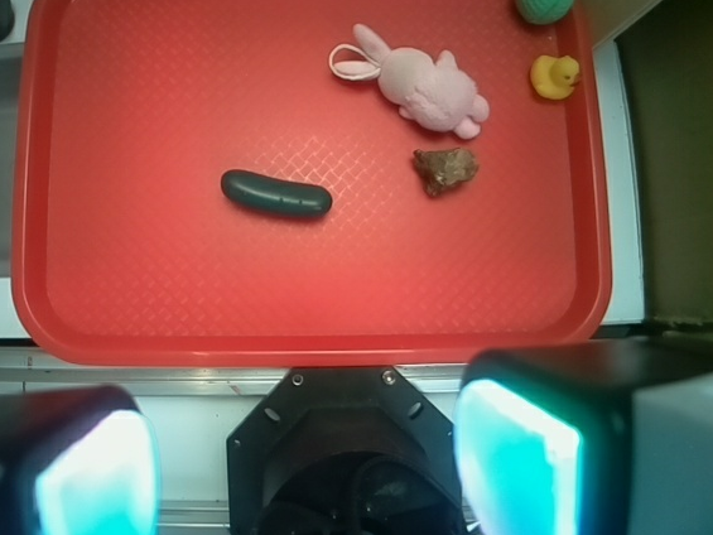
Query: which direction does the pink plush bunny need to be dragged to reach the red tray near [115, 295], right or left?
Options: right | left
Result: left
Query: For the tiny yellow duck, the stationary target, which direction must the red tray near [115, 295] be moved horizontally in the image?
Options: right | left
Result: right
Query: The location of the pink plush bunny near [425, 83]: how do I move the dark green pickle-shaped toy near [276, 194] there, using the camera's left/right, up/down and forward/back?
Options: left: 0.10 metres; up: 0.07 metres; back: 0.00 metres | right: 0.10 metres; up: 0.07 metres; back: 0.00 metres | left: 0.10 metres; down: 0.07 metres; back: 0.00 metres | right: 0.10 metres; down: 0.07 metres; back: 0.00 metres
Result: right: 0.10 metres; up: 0.07 metres; back: 0.00 metres
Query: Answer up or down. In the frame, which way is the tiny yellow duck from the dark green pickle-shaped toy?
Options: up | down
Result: up
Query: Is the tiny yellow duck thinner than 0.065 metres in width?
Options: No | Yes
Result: Yes
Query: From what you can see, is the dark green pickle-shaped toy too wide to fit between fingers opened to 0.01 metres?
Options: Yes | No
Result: Yes
